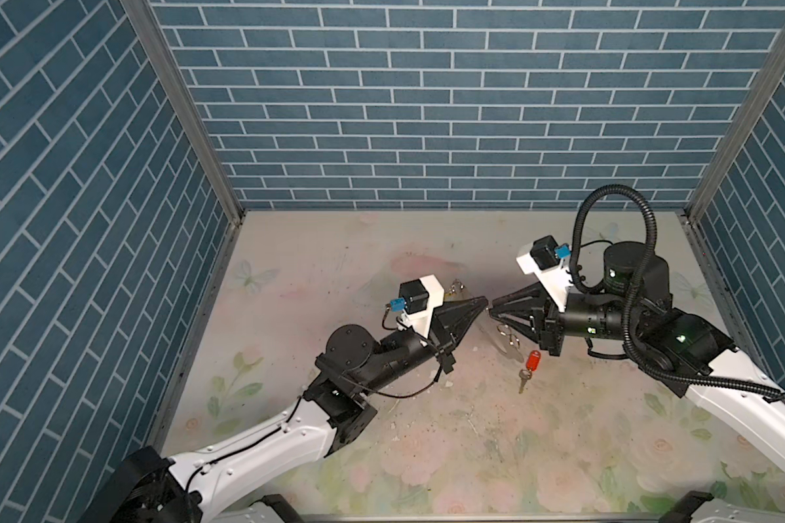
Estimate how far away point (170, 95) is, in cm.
98.1
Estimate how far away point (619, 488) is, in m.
0.823
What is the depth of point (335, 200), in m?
1.253
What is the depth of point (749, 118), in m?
1.049
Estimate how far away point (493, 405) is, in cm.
91.2
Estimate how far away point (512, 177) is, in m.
1.190
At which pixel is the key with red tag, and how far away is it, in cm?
(532, 363), 96.6 cm
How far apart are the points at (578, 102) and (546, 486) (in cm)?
76.1
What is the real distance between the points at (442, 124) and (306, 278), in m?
0.465
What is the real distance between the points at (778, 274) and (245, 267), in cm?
114.3
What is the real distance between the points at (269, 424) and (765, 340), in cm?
99.0
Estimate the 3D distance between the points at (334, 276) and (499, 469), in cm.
54.9
